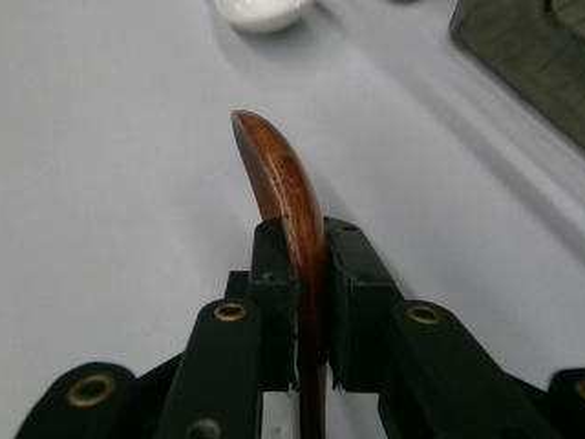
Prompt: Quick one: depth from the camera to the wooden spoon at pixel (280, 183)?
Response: 0.09 meters

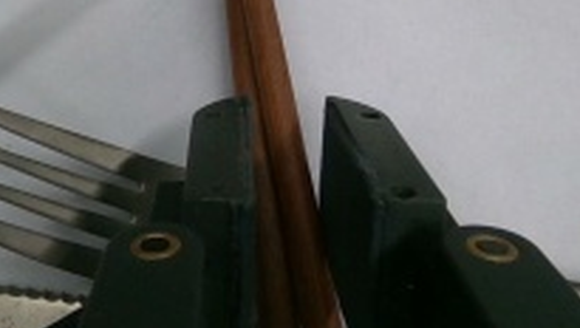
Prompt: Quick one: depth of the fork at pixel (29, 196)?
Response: 0.11 meters

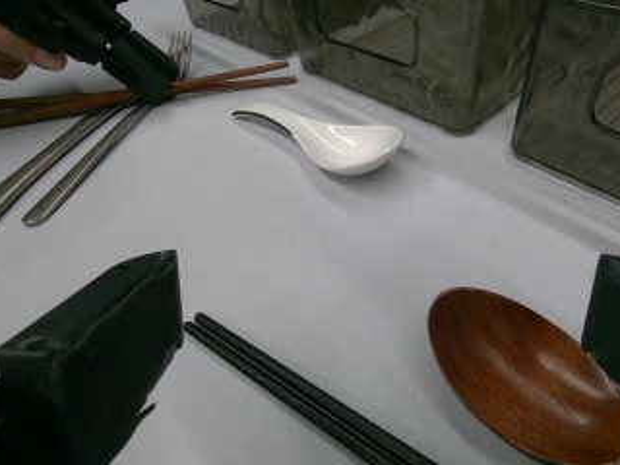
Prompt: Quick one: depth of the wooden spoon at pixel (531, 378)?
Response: 0.13 meters

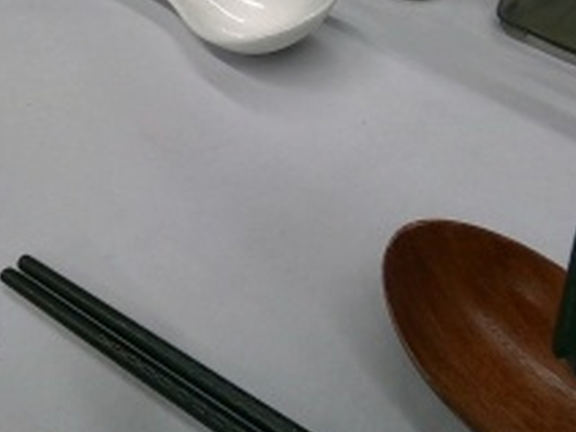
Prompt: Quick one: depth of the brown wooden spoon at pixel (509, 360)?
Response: 0.13 meters

